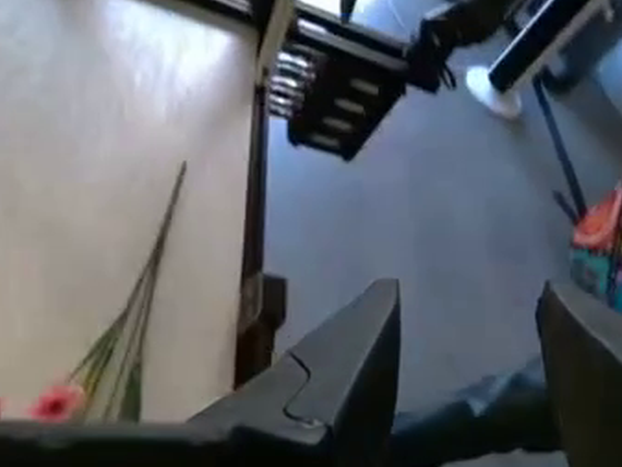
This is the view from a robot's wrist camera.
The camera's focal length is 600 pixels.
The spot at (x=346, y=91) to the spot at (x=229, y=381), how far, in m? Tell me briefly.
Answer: Approximately 0.52 m.
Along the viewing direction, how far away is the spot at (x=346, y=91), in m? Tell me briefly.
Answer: Somewhere near 0.88 m.
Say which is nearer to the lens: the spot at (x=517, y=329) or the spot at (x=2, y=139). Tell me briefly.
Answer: The spot at (x=2, y=139).
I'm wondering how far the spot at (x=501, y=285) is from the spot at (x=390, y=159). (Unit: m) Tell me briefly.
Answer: Looks like 0.59 m.
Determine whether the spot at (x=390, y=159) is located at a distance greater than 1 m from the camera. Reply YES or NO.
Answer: YES
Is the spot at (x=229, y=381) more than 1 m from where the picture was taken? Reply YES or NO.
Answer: NO
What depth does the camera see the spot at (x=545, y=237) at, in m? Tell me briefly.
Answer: Roughly 2.25 m.
